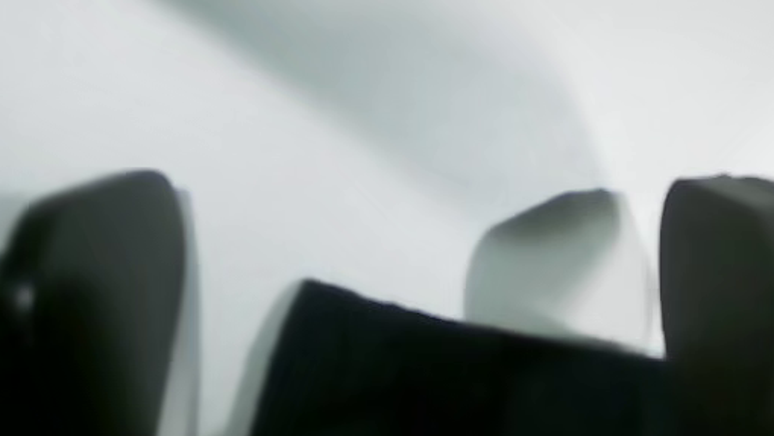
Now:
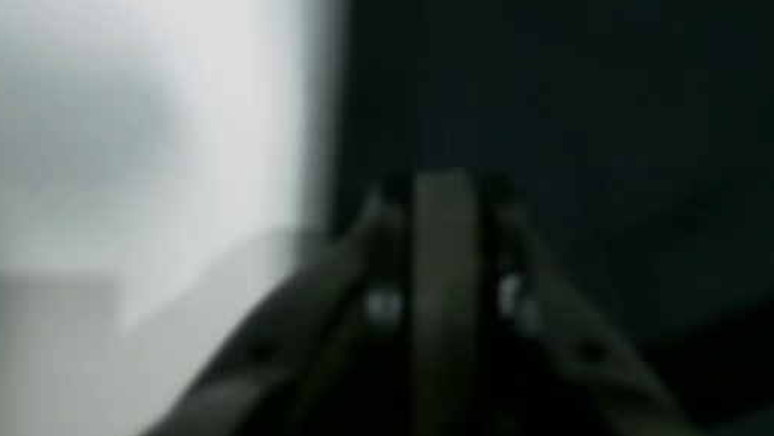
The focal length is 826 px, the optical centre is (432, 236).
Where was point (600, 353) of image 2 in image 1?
on the gripper
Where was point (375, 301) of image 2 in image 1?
on the gripper
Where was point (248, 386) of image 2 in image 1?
on the gripper
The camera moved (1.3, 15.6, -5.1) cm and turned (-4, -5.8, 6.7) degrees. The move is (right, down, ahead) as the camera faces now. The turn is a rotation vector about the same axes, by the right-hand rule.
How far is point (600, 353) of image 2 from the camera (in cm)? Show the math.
Same point in image 1: it moves with the camera, so can't triangulate
Depth by eye ≈ 8.8 cm
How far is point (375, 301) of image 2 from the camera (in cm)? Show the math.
Same point in image 1: it moves with the camera, so can't triangulate
Depth by eye ≈ 9.6 cm
